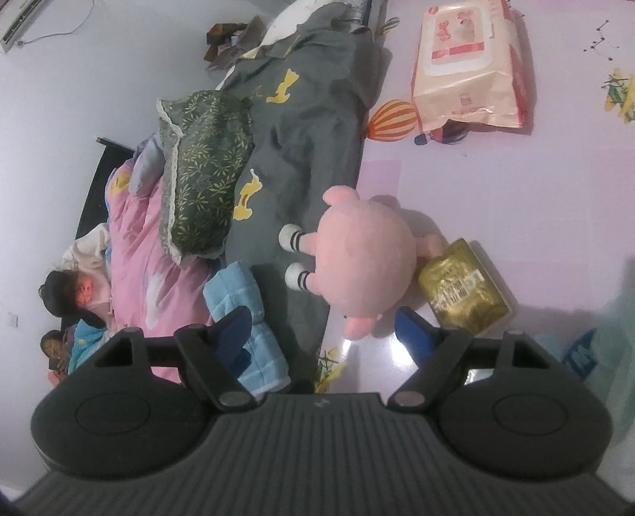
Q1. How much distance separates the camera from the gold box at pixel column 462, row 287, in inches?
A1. Roughly 8 inches.

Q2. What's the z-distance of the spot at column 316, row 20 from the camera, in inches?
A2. Roughly 15 inches.

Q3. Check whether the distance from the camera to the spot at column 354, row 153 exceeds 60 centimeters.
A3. No.

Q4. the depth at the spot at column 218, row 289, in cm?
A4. Roughly 31 centimeters.

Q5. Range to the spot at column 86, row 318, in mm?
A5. Roughly 983 millimeters.

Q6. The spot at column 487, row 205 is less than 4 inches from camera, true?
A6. No.

